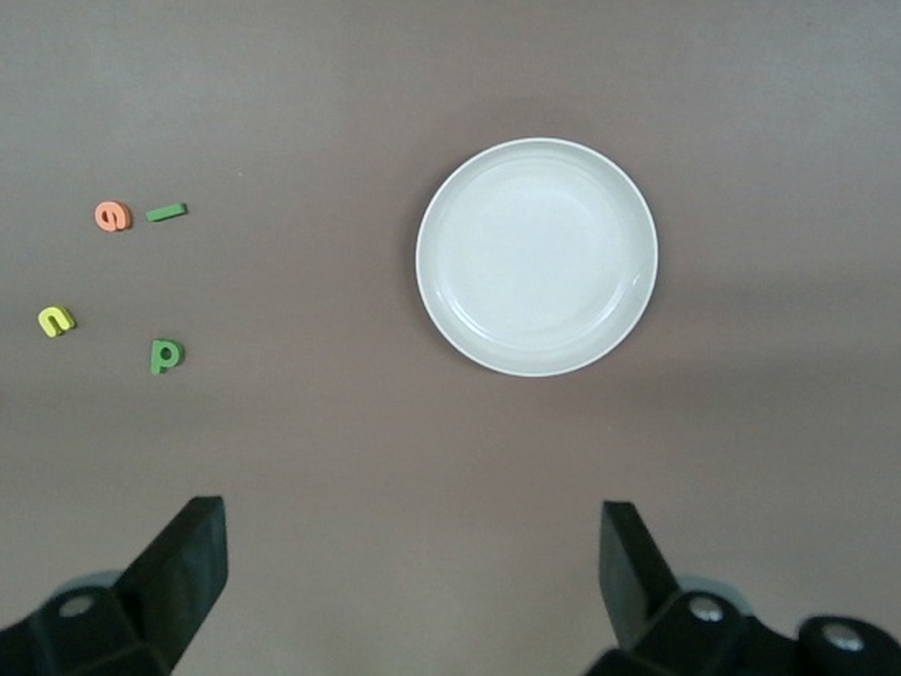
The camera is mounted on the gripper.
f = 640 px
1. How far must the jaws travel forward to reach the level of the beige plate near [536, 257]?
around 38.3 cm
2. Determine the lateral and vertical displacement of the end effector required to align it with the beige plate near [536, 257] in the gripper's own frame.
7.8 cm right, 3.8 cm up
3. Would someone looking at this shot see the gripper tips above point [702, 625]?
yes
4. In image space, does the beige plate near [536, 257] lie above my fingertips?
yes
